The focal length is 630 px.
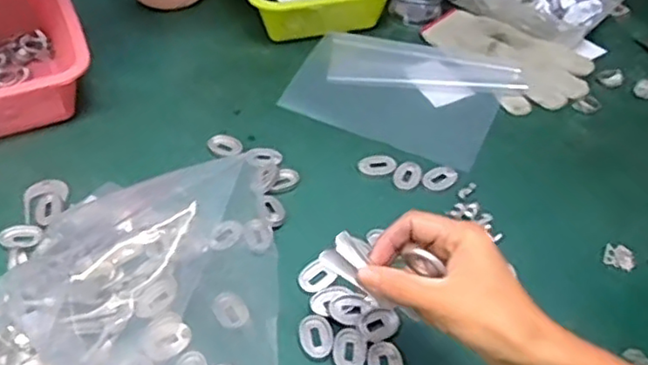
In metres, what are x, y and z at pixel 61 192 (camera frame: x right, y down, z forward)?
(-0.258, 0.010, 0.598)

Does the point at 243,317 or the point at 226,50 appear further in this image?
the point at 226,50

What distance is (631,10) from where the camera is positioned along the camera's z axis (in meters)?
0.89

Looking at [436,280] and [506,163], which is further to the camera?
[506,163]

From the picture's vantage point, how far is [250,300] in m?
0.53

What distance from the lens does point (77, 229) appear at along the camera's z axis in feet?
1.71

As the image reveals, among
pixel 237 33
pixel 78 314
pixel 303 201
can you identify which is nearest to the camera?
pixel 78 314

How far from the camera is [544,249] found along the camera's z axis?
590 millimetres

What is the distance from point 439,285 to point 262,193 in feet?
0.90

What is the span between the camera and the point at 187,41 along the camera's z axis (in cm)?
79.3

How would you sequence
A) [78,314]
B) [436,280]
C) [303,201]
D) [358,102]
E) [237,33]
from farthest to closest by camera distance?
[237,33] → [358,102] → [303,201] → [78,314] → [436,280]

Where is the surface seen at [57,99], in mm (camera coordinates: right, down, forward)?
(-288, -90, 658)

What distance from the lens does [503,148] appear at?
0.67 m

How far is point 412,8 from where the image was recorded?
2.709 ft

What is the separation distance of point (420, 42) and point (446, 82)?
0.09 meters

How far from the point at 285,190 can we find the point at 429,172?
14.6 centimetres

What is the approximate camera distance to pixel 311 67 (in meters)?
0.75

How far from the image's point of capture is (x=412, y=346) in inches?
19.90

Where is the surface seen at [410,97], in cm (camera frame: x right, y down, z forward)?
(9.8, -9.9, 73.5)

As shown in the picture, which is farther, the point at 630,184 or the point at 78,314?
the point at 630,184

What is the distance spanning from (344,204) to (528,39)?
35.7cm

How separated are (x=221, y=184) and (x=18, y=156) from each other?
22.3cm

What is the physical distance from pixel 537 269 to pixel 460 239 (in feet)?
0.74
